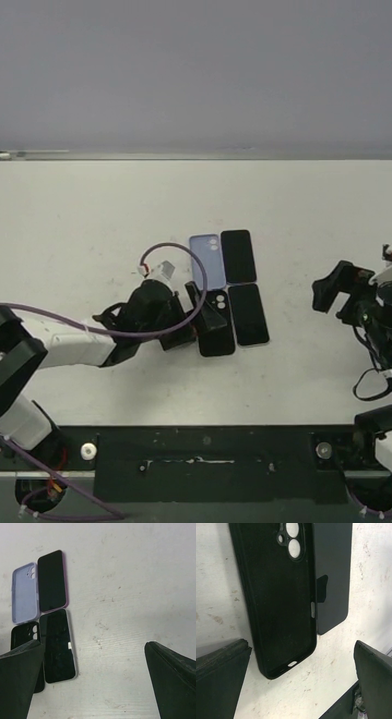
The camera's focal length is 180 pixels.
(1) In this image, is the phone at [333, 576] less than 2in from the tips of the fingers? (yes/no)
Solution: No.
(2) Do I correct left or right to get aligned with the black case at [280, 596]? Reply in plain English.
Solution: In the photo, the black case at [280, 596] is found to the left of the gripper.
